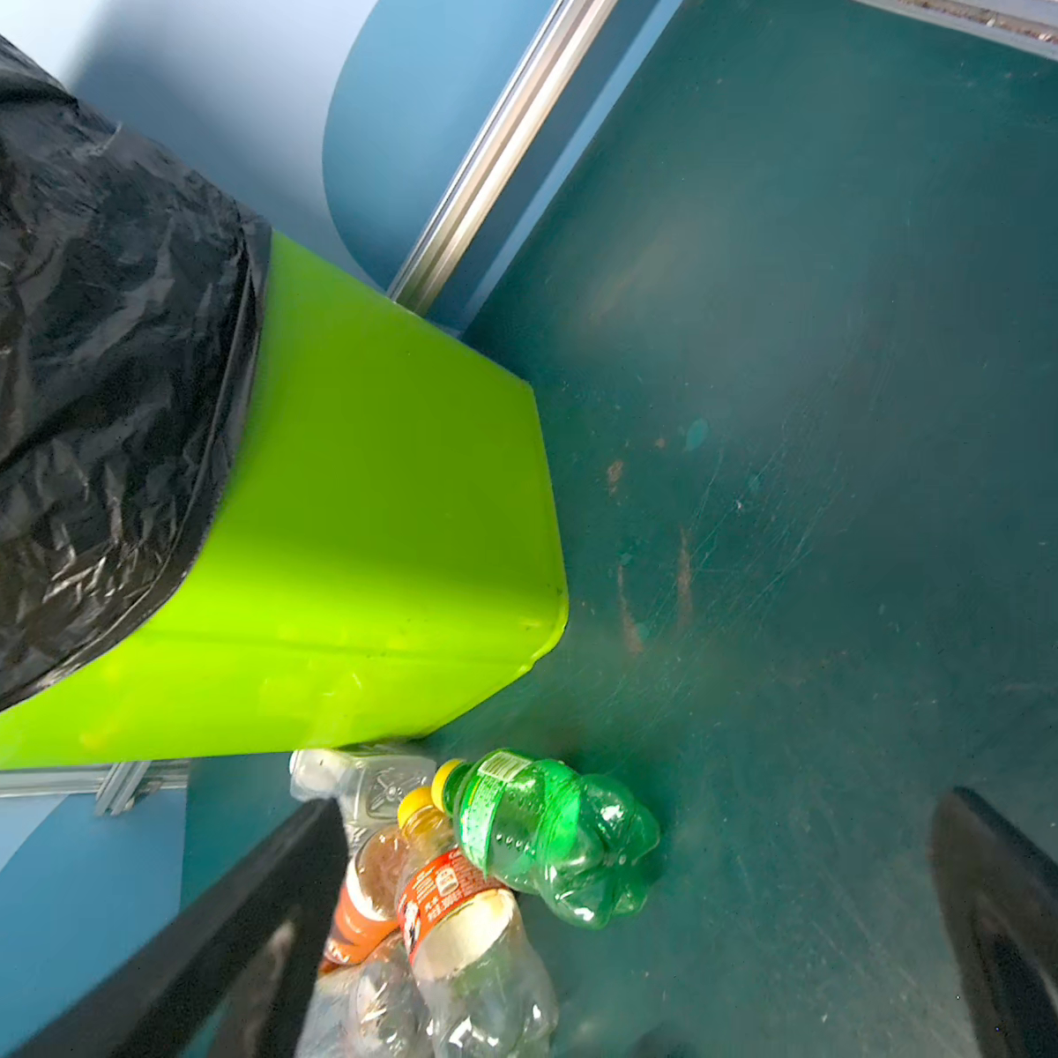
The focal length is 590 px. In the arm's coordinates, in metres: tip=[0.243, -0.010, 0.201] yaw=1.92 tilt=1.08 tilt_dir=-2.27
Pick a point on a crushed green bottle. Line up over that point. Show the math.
Crushed green bottle: at (558, 831)
Where the gripper would land: (959, 780)
Gap right in the image ≈ -0.167 m
Gap up in the image ≈ -0.023 m
Image right, in the arm's axes = (cos(yaw), sin(yaw)) = (cos(1.92), sin(1.92)) = (-0.342, 0.940)
Image up, in the arm's axes = (-sin(yaw), cos(yaw)) = (-0.940, -0.342)
Move = gap right * image right + gap up * image up = -0.167 * (-0.342, 0.940) + (-0.023) * (-0.940, -0.342) = (0.079, -0.149) m
Goal = tip + move = (0.243, -0.010) + (0.079, -0.149) = (0.322, -0.159) m
Length of the move = sqrt(0.079^2 + (-0.149)^2) = 0.169 m
Already lined up (within 0.02 m)? 0.169 >= 0.02, so no
